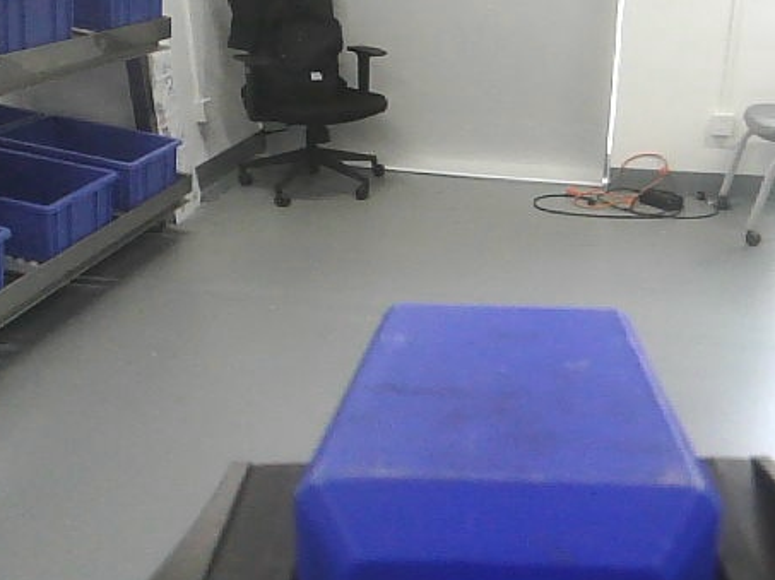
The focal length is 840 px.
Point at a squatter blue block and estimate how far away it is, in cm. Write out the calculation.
Pixel: (507, 502)
Endpoints: (296, 514), (717, 514)
Apparent size = 717 - 296 = 421 px
Real size: about 3.8 cm
Distance from the camera = focal length * real size / apparent size = 840 * 3.8 / 421 = 7.6 cm
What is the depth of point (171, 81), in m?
3.280
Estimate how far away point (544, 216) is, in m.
3.453
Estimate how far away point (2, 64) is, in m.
2.152
